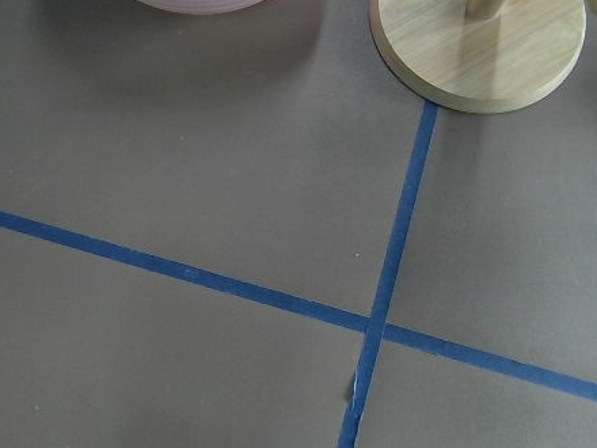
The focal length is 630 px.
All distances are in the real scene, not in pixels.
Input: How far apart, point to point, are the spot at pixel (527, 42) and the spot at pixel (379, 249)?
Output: about 17.5 cm
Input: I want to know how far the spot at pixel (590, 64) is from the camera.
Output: about 43.6 cm
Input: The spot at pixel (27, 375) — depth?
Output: about 38.0 cm
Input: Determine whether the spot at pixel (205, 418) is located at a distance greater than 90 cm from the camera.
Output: no
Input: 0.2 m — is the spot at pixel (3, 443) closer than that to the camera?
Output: no
